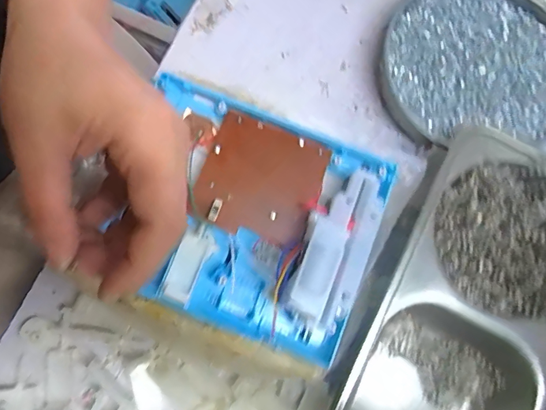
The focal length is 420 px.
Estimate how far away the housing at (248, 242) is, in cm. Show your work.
Endpoints: (155, 82), (397, 175)
Real size: about 15.4 cm
Size in pixels = sqrt((397 - 155)^2 + (175 - 82)^2) = 259 px
Distance = focal length * real size / size in pixels = 420 * 15.4 / 259 = 25.0 cm
